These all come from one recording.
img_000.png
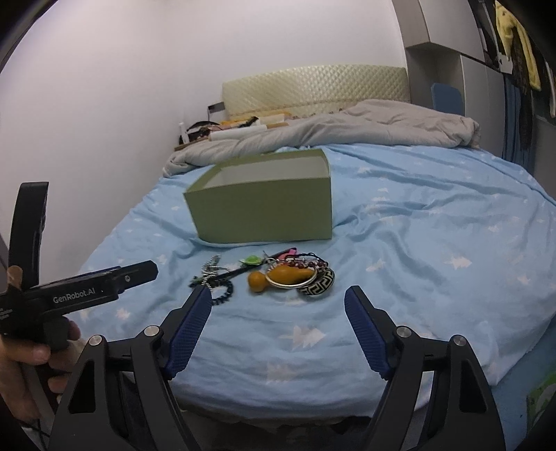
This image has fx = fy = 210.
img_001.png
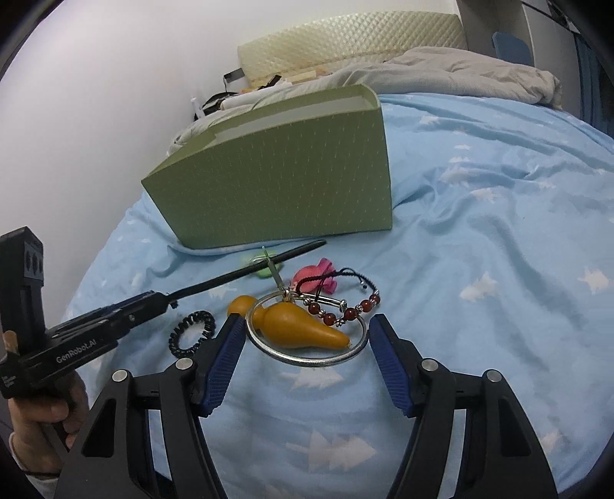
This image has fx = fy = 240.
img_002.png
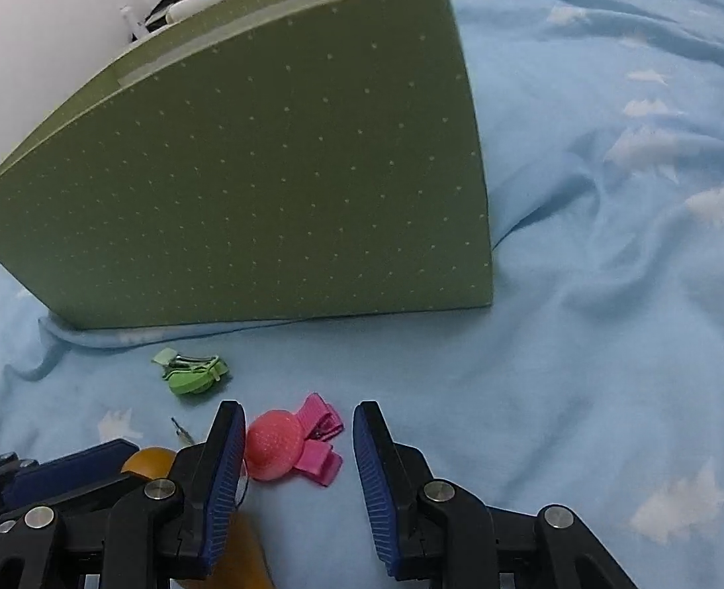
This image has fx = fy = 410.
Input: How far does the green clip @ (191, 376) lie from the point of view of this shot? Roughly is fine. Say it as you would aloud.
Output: fourteen centimetres
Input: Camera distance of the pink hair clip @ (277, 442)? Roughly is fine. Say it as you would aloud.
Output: twelve centimetres
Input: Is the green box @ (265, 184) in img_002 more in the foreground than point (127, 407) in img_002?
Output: yes
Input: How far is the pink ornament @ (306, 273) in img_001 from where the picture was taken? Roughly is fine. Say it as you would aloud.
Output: eighteen centimetres
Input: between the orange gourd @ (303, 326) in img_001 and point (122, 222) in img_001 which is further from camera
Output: point (122, 222) in img_001
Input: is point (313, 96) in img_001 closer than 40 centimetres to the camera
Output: yes
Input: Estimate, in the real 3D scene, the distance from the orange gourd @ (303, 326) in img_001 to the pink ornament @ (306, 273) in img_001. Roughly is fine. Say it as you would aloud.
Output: five centimetres
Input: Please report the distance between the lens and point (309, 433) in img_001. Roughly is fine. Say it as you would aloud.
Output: ten centimetres
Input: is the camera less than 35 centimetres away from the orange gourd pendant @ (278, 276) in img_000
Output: yes
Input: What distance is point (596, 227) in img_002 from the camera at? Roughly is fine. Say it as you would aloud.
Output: fourteen centimetres
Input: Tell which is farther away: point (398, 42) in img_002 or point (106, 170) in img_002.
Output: point (106, 170) in img_002
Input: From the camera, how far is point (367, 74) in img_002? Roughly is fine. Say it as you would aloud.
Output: eight centimetres
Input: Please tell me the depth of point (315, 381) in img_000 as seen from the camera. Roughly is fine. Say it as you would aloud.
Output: eighteen centimetres
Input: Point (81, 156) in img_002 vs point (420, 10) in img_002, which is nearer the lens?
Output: point (420, 10) in img_002
